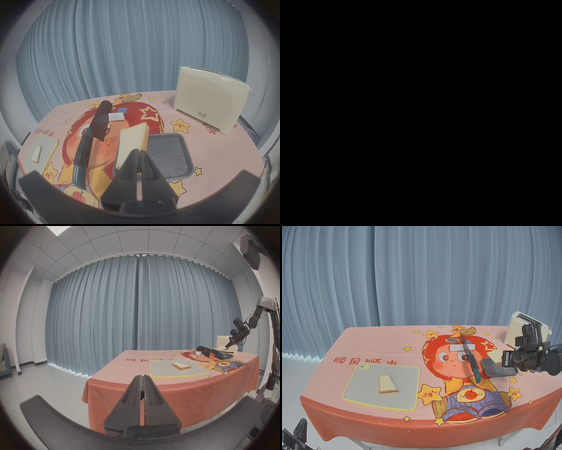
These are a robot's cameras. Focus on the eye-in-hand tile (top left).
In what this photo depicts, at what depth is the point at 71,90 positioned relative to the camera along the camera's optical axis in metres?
0.892

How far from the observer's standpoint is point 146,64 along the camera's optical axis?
30.14 inches

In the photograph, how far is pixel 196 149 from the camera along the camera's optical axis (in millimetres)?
147

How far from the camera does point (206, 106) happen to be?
0.585ft

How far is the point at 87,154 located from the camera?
11.4cm

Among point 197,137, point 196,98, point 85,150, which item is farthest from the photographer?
point 196,98

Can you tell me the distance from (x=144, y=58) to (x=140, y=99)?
25.02 inches

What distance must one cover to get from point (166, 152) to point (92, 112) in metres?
0.343

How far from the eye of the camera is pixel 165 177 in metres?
0.110

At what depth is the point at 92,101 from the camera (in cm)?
43.0

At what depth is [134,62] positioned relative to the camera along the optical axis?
2.456 ft

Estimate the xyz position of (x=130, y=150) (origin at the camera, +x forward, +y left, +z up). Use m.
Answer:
(0.100, 0.013, -0.054)

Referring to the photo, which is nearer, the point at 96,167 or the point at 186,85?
the point at 96,167

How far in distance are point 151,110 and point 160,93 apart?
181 mm

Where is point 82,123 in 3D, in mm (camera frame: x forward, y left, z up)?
(262, 234, -46)

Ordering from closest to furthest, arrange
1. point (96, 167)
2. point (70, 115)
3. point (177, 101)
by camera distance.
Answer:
point (96, 167)
point (177, 101)
point (70, 115)

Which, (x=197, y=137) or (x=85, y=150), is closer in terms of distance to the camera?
(x=85, y=150)

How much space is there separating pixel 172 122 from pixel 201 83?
148 mm

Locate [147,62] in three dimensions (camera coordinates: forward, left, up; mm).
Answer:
(748, -92, 559)

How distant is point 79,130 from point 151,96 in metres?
0.363

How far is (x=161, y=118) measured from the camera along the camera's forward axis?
0.250 m

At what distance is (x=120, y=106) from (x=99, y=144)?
196 mm

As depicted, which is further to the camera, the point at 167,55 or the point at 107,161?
the point at 167,55
